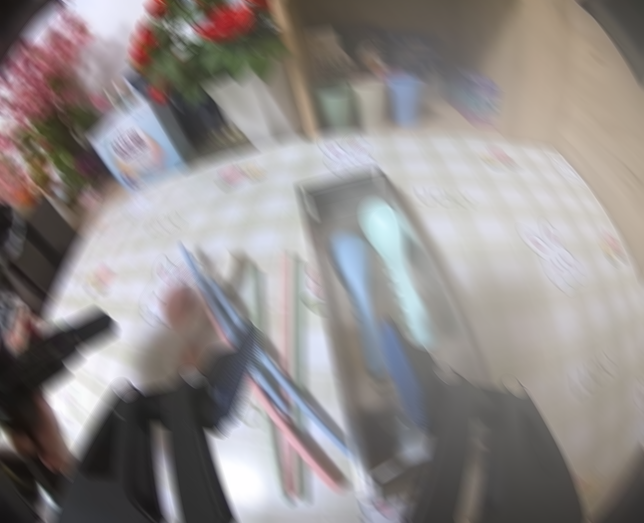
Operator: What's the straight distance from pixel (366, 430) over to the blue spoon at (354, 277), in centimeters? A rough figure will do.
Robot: 13 cm
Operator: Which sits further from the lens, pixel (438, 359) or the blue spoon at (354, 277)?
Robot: The blue spoon at (354, 277)
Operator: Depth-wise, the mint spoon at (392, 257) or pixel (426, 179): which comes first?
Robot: The mint spoon at (392, 257)
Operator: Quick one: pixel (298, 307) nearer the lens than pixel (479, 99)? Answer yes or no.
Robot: Yes
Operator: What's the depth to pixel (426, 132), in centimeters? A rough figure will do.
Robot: 41 cm
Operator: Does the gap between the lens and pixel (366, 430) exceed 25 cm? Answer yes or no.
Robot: No
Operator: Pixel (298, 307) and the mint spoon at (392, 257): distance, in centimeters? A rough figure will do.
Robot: 10 cm
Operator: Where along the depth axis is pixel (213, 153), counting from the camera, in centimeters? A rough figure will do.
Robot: 54 cm
